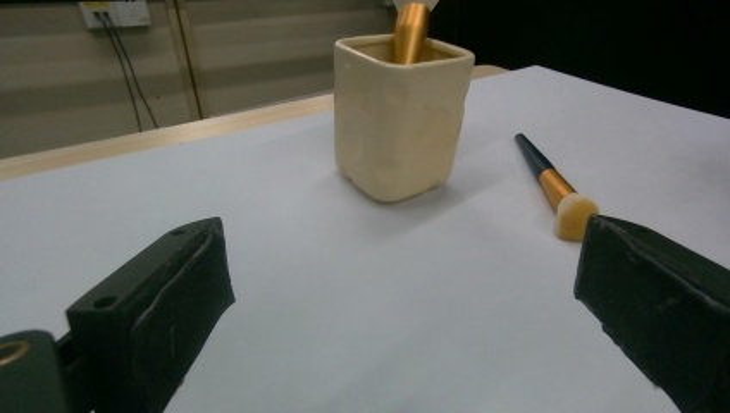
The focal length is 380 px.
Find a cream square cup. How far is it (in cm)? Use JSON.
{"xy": [398, 100], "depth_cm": 23.9}
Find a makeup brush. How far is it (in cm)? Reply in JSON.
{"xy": [574, 207], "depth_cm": 26.5}
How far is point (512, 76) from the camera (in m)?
0.594
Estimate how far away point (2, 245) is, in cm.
24.1
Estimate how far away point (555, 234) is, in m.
0.276
